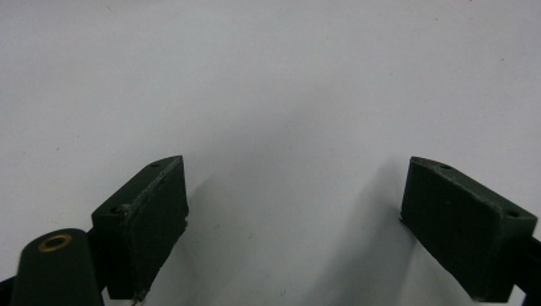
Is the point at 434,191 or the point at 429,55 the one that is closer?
the point at 434,191

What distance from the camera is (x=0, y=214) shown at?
0.107 m

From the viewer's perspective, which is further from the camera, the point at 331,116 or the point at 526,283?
the point at 331,116

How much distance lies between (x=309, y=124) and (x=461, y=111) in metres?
0.072

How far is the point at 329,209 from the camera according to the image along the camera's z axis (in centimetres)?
10.8

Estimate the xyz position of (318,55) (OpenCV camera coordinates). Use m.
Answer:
(0.025, -0.051, 0.145)

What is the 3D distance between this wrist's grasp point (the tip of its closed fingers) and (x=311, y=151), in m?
0.013

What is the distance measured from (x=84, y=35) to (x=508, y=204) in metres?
0.197

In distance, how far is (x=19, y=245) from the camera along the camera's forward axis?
101mm

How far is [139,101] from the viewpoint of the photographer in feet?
0.432

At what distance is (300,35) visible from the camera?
0.153m

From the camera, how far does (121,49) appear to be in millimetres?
148

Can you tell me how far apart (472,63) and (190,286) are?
0.169m

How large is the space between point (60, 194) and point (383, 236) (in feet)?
0.419

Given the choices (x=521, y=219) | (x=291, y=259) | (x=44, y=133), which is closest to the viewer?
(x=521, y=219)

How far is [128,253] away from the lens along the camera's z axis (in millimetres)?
60

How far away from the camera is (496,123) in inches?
4.94

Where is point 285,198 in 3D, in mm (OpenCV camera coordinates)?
(6, 18, 110)

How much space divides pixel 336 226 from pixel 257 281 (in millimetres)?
35

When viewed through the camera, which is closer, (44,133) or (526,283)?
(526,283)

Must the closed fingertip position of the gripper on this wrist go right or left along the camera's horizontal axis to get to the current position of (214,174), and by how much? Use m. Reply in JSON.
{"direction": "left", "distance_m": 0.033}

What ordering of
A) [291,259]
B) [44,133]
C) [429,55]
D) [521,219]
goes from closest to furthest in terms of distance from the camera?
[521,219] < [291,259] < [44,133] < [429,55]

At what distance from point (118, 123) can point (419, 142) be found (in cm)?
13.6

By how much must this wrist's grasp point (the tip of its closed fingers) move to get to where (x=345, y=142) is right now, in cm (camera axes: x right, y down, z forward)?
(2.3, -1.2, 0.8)

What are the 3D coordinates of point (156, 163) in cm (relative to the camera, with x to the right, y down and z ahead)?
(-3.5, 0.3, 8.3)

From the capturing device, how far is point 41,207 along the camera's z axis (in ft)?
0.354

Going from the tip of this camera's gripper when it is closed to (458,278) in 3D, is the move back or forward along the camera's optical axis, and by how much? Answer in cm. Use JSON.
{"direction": "back", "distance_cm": 4.7}
